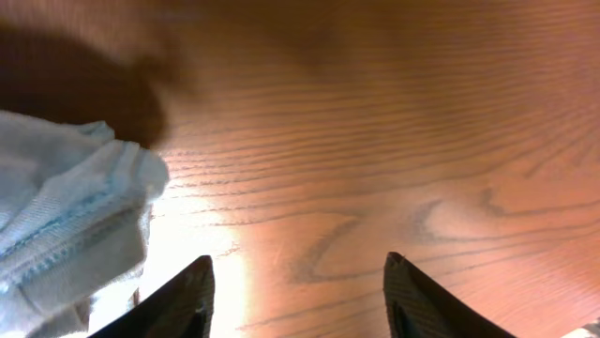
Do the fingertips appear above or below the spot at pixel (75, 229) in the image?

below

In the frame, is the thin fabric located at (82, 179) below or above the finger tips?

above

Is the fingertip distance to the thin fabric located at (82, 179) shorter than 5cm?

no

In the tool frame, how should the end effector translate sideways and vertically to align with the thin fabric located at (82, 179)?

left by 7.6cm / up by 2.3cm

